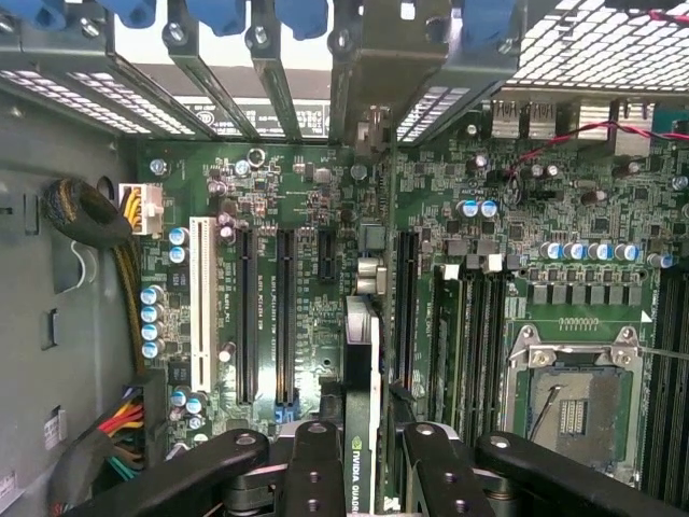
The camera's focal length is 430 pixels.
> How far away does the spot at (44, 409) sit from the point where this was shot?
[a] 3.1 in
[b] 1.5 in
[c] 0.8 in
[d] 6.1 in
d
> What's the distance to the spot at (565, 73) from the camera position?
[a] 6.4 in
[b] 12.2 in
a
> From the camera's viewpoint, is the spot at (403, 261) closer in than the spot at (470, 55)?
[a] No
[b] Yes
a
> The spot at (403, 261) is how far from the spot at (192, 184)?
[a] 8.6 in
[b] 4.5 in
b
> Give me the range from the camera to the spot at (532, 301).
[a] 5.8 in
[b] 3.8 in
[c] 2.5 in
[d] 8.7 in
d
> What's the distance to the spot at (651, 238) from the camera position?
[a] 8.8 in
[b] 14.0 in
a
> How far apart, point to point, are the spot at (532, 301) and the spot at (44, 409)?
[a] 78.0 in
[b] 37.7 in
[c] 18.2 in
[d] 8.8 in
d
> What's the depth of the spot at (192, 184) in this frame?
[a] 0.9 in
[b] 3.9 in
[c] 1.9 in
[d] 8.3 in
d
